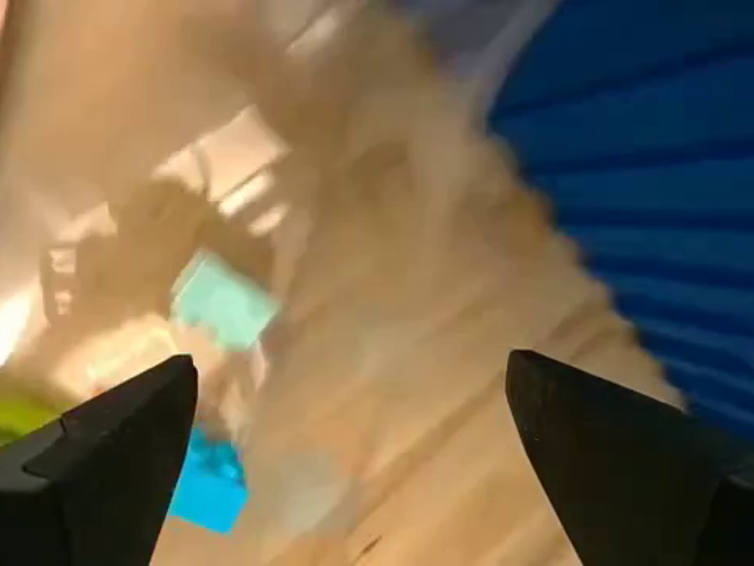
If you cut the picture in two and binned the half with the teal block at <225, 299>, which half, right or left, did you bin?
Left.
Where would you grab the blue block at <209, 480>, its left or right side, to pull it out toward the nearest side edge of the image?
Left.
